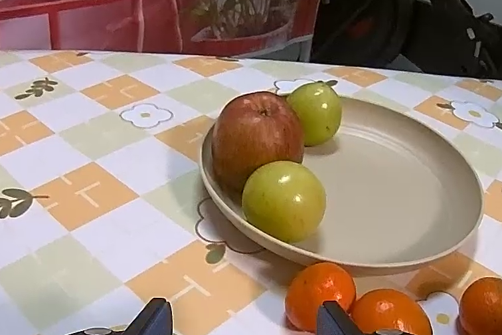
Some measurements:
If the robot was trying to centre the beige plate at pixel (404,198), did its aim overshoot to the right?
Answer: no
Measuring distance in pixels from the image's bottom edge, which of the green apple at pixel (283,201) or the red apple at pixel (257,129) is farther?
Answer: the red apple
